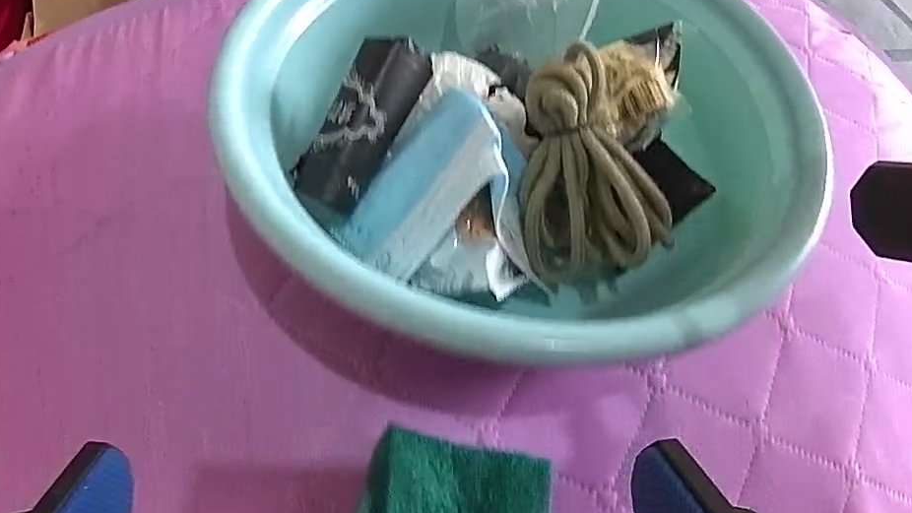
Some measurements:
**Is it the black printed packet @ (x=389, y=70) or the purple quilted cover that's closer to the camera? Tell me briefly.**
The closer one is the black printed packet.

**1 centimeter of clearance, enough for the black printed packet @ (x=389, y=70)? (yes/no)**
no

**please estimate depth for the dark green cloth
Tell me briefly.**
Its depth is about 23.0 centimeters.

